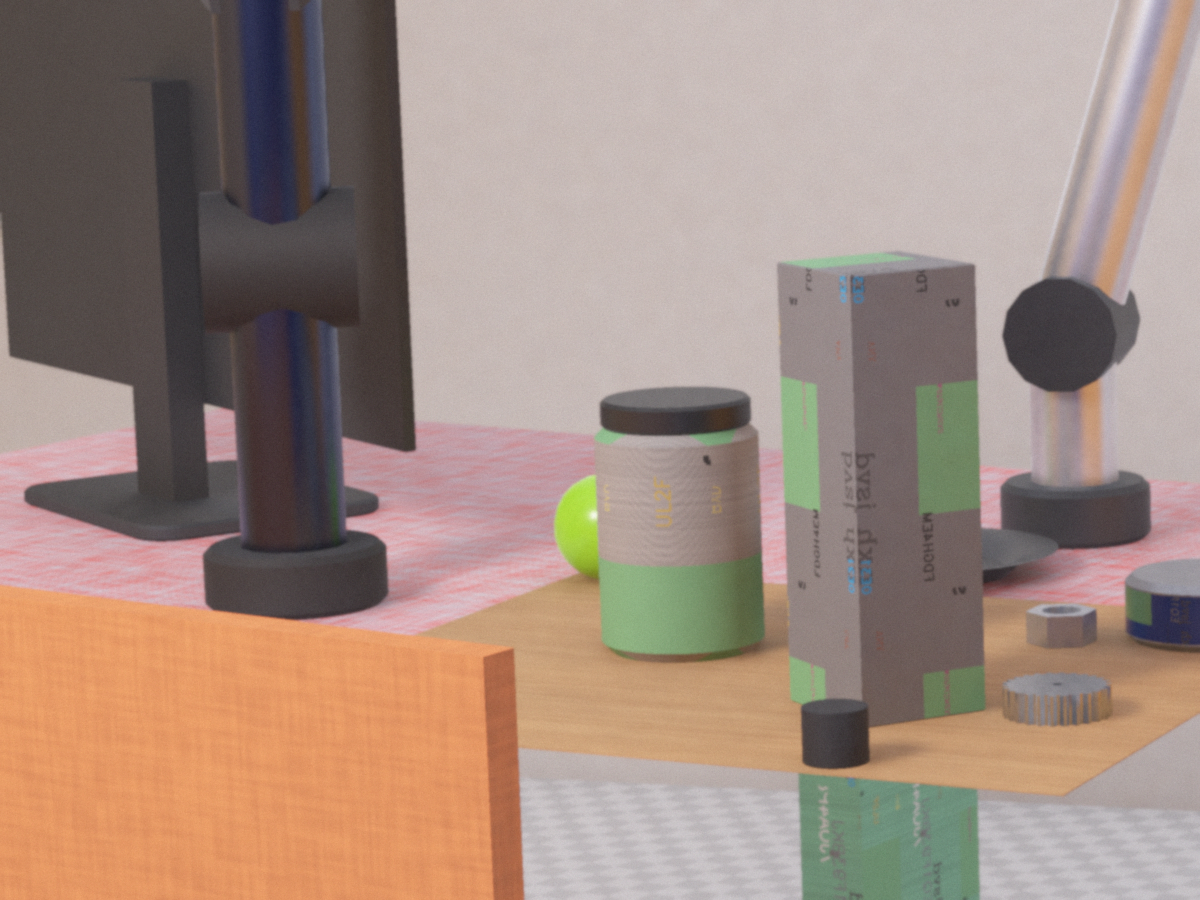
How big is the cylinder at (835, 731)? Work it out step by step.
Real size ≈ 3.3 cm
Edges: (835, 699), (835, 768)
Apparent size = 768 − 699 = 69 px
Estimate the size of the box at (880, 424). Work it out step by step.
Real size ≈ 22.8 cm
Edges: (875, 253), (890, 724)
Apparent size = √((890 − 875)² + (724 − 253)²) = 471 px
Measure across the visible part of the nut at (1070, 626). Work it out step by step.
Real size ≈ 3.6 cm
Edges: (1026, 626), (1096, 626)
Apparent size = 1096 − 1026 = 70 px
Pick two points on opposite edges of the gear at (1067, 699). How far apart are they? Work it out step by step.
Real size ≈ 5.2 cm
Edges: (1002, 699), (1111, 699)
Apparent size = 1111 − 1002 = 109 px
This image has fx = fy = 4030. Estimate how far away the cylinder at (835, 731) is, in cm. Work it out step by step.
Depth = focal length × real size ÷ apparent size = 4030 × 3.3 ÷ 69 = 192.7 cm
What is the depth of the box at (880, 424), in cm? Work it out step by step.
Depth = focal length × real size ÷ apparent size = 4030 × 22.8 ÷ 471 = 195.1 cm
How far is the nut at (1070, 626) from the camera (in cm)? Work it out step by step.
Depth = focal length × real size ÷ apparent size = 4030 × 3.6 ÷ 70 = 207.3 cm
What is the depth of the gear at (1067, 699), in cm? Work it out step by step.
Depth = focal length × real size ÷ apparent size = 4030 × 5.2 ÷ 109 = 192.3 cm
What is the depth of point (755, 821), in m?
4.84
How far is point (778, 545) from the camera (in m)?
2.42
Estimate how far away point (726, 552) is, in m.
2.09
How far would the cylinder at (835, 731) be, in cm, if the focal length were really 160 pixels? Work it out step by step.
Depth = focal length × real size ÷ apparent size = 160 × 3.3 ÷ 69 = 7.7 cm
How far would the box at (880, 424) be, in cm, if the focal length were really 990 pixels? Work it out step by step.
Depth = focal length × real size ÷ apparent size = 990 × 22.8 ÷ 471 = 47.9 cm
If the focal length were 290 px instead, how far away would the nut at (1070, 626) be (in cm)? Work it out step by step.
Depth = focal length × real size ÷ apparent size = 290 × 3.6 ÷ 70 = 14.9 cm
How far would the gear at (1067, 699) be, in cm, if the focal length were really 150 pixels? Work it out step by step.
Depth = focal length × real size ÷ apparent size = 150 × 5.2 ÷ 109 = 7.2 cm
